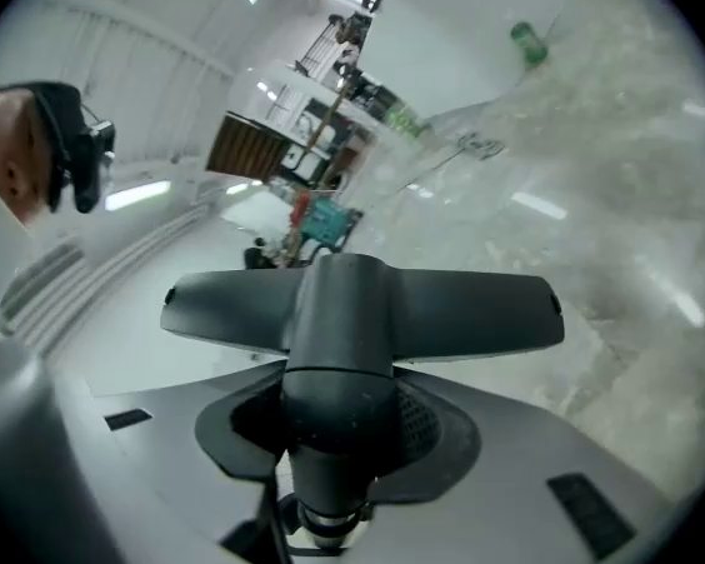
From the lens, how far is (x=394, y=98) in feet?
7.517

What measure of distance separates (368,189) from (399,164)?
37.9 cm

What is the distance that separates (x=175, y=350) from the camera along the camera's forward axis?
1.723 meters

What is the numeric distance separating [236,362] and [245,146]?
4374 mm

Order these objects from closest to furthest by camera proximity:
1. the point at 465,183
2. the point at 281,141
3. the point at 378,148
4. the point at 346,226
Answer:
the point at 465,183, the point at 346,226, the point at 378,148, the point at 281,141

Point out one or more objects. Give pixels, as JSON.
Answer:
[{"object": "nozzle", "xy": [359, 310]}]

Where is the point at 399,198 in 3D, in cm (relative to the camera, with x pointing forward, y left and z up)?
(86.5, -23.5, 40.9)

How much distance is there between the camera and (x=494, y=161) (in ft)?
1.378

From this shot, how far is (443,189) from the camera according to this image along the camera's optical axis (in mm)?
594

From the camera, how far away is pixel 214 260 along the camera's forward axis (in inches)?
126.42

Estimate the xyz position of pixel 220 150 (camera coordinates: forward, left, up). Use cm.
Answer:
(286.9, 274.1, 272.1)

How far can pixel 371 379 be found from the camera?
0.276 ft

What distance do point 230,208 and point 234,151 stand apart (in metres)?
1.905

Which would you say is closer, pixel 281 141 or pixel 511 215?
pixel 511 215

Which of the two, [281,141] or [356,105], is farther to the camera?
[281,141]

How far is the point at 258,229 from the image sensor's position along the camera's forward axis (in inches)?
187.68

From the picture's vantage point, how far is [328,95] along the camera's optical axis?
228.7cm

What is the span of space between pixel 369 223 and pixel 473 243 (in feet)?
2.339
